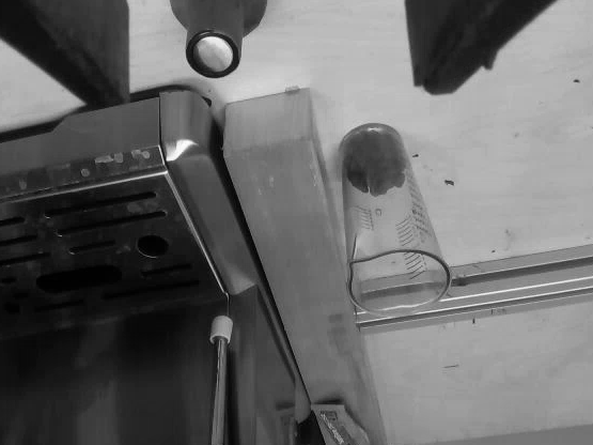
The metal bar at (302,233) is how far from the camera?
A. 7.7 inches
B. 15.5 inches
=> B
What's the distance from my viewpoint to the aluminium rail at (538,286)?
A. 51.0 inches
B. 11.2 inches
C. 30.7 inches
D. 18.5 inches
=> D
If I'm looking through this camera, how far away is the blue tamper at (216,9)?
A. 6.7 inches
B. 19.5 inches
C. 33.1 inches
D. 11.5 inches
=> D
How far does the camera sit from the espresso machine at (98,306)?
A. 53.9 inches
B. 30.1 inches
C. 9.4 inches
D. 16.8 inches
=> D
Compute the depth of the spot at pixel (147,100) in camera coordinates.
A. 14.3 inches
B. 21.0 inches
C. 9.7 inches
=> A
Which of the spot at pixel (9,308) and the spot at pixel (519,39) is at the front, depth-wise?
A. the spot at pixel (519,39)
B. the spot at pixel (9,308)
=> A
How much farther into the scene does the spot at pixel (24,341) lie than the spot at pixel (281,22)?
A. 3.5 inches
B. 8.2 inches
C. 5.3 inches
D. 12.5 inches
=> A
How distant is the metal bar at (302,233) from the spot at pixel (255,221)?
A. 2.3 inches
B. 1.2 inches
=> B
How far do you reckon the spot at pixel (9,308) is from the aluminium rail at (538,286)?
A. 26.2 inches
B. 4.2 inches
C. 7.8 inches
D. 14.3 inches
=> D
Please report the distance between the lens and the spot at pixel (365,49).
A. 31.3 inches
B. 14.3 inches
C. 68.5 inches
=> B
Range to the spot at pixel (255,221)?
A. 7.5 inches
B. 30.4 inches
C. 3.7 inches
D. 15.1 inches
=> D
